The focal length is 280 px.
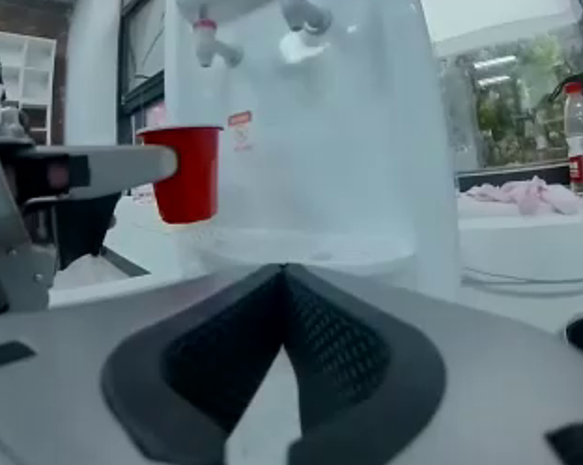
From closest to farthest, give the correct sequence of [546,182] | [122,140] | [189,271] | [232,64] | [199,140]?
1. [199,140]
2. [232,64]
3. [189,271]
4. [546,182]
5. [122,140]

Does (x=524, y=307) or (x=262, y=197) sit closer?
(x=262, y=197)

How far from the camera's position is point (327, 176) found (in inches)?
9.35

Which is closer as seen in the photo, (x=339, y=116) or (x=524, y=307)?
(x=339, y=116)

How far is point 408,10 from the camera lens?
5.59 inches

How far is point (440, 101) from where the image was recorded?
155mm

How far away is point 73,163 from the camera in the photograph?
0.467ft

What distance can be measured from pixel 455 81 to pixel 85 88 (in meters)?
2.337

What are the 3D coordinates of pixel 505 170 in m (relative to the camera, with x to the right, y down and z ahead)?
(0.526, -0.115, 0.590)

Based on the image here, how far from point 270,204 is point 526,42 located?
794mm

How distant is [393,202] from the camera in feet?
0.694

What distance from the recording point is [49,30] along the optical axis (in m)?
1.873

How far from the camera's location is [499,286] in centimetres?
41.8

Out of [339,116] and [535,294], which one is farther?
[535,294]

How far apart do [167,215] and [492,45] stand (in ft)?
2.784

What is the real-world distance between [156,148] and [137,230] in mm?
1242

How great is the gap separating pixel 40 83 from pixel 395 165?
315.5cm

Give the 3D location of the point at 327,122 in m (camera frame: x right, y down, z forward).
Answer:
(0.031, -0.091, 0.224)

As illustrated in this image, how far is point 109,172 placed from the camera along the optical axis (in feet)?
0.529

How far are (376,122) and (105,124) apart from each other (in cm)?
224.2

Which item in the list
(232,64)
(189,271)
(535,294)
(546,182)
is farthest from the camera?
(546,182)

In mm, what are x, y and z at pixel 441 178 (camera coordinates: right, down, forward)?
(96, -30, 167)

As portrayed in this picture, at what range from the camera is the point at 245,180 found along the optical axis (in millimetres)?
289
